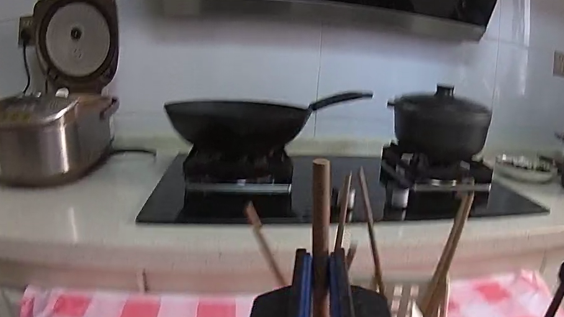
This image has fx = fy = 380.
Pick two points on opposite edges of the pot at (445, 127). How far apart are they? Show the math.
Physical size ≈ 16.1 cm
Opposite edges: (435, 91), (453, 161)
Apparent size = √((453 - 435)² + (161 - 91)²) = 72 px
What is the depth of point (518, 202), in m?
0.753
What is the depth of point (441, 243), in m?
0.572
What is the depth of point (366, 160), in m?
1.021
